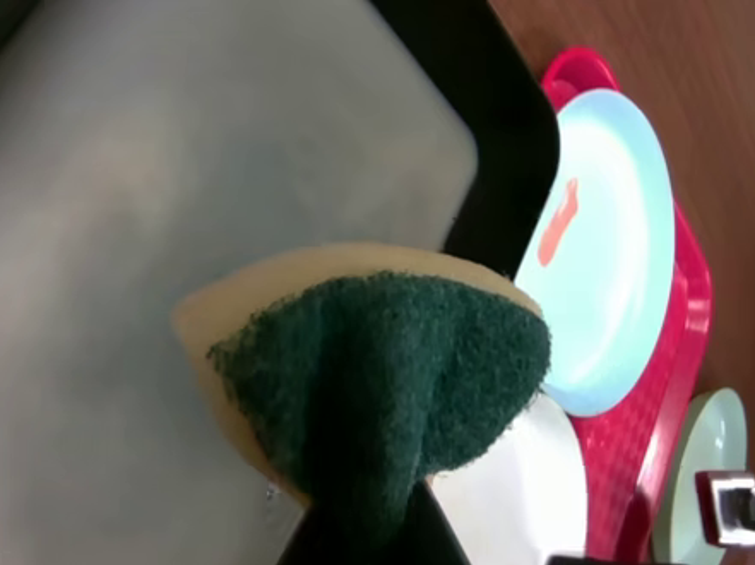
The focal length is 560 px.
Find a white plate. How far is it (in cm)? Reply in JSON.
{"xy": [594, 281], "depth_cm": 35.3}
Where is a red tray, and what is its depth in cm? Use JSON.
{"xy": [625, 437], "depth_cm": 40.7}
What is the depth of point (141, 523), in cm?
17.8
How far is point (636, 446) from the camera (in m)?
0.420
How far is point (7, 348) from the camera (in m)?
0.150
